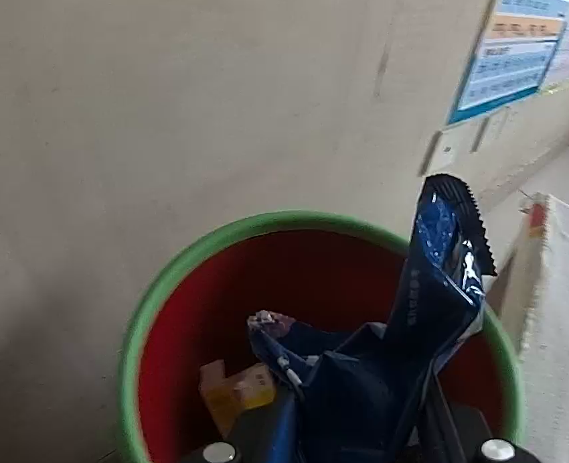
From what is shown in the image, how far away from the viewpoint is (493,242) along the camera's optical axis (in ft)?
3.255

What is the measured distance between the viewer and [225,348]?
340 millimetres

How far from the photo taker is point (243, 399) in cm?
28.3

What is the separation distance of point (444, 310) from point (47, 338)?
0.357 meters

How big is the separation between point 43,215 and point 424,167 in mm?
551

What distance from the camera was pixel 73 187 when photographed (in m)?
0.272

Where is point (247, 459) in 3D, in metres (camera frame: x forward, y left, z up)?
(0.075, 0.009, -0.046)

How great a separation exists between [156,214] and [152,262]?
0.178ft

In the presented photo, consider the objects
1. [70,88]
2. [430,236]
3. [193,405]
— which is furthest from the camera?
[193,405]

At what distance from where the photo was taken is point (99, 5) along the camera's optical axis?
0.203 metres

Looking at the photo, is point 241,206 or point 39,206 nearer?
point 39,206

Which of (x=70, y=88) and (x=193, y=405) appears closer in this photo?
(x=70, y=88)

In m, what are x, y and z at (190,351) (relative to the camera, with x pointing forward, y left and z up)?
(0.305, 0.075, -0.090)

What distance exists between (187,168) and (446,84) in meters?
0.378

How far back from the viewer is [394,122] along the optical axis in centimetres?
49.4

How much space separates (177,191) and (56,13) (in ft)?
0.611

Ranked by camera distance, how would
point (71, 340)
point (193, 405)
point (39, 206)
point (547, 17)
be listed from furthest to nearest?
point (547, 17) > point (71, 340) > point (193, 405) > point (39, 206)

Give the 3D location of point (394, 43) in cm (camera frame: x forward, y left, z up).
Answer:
(39.4, -10.8, 20.1)

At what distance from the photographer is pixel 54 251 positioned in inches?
11.37

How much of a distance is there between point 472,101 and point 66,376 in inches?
26.76

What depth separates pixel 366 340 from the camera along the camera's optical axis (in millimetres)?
104

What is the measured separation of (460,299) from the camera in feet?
0.321

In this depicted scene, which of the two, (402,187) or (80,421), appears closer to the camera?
(80,421)
